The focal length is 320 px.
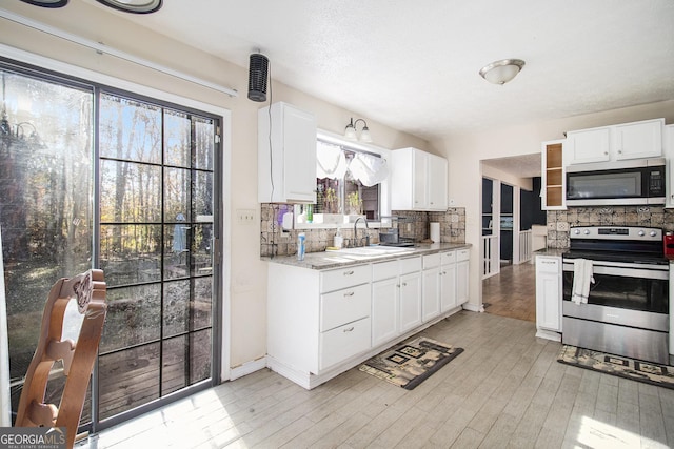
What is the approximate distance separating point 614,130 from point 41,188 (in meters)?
4.69

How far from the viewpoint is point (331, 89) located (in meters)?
3.00

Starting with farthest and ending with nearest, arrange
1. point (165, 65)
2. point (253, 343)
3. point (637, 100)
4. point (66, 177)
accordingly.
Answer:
point (637, 100)
point (253, 343)
point (165, 65)
point (66, 177)

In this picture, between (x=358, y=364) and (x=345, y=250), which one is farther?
(x=345, y=250)

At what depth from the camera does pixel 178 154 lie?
7.50 feet

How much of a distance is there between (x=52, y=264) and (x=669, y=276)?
453 centimetres

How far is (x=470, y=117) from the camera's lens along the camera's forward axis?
3.79 meters

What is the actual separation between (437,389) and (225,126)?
256 cm

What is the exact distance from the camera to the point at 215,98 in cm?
243

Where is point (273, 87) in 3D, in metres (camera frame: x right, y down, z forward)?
(-0.55, -1.19, 2.79)

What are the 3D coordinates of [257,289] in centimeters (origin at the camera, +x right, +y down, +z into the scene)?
(-67, 55, 270)

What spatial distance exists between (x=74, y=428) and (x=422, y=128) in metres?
4.33

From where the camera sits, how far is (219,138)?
2457 millimetres

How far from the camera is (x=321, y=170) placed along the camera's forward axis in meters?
3.34

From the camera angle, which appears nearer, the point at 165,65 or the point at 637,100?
the point at 165,65

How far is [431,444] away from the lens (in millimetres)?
1812

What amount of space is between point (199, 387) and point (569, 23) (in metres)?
3.48

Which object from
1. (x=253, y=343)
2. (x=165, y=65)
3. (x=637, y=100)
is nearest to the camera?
(x=165, y=65)

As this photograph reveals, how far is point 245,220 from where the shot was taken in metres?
2.60

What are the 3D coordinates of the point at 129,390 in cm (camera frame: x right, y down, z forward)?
(-135, 108, 208)

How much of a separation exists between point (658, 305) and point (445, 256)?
1.86 meters

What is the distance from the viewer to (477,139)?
441 centimetres

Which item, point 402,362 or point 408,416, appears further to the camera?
point 402,362
